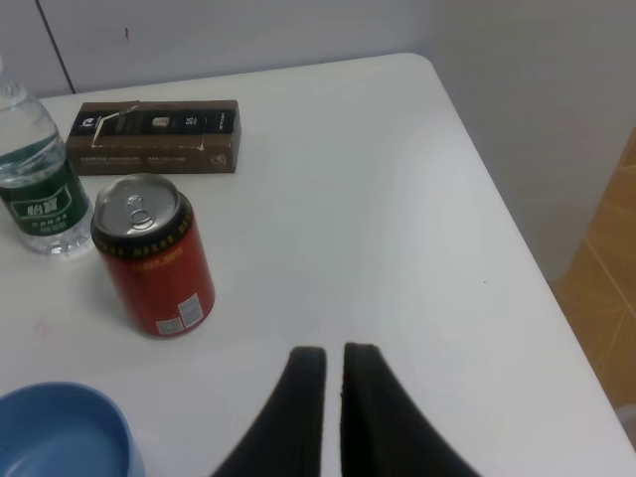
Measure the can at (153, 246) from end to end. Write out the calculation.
Physical size ≈ 12.0 cm
Edge pixels: (120, 179), (193, 328)
Size in pixels = √((193 - 120)² + (328 - 179)²) = 166 px
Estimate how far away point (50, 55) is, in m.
0.63
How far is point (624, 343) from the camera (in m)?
1.24
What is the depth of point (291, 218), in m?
0.53
